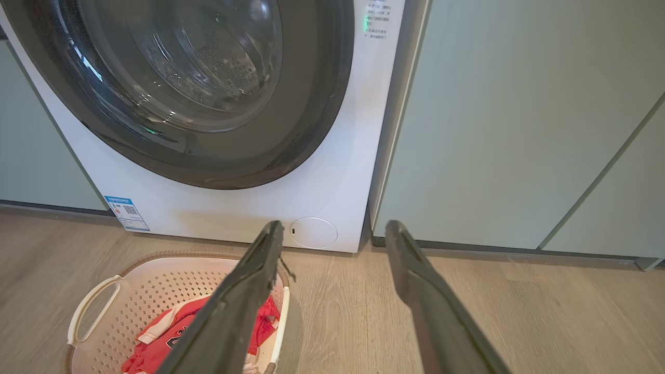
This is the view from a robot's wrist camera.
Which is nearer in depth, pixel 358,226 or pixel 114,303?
pixel 114,303
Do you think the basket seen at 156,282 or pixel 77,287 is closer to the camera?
the basket seen at 156,282
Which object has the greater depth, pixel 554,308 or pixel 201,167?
pixel 554,308
